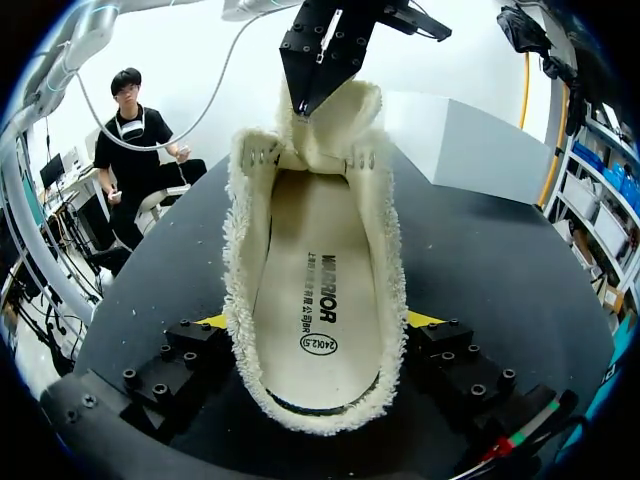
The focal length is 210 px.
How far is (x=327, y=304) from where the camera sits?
0.11 meters

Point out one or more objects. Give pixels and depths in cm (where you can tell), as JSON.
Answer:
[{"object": "tongue", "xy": [345, 121]}, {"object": "cream insole", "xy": [316, 289], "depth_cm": 11.2}]

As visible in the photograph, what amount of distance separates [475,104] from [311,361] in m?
1.52

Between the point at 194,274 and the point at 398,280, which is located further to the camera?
the point at 194,274

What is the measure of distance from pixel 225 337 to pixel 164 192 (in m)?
1.51

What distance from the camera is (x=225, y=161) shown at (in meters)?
0.37

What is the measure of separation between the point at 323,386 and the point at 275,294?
54 mm

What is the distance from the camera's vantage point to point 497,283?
0.14 m

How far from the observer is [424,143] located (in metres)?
0.31

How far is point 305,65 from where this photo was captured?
0.08 m

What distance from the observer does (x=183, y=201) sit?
0.25 metres

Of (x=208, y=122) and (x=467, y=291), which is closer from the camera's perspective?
(x=467, y=291)

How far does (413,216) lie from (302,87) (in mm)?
182

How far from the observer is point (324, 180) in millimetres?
161

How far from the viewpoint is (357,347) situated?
86 millimetres

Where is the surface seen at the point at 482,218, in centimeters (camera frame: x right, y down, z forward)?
(21.8, -2.6, 22.4)

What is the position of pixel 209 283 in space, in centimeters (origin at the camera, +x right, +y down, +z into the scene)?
(-8.7, 3.6, 14.5)

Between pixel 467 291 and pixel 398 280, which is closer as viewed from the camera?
pixel 398 280
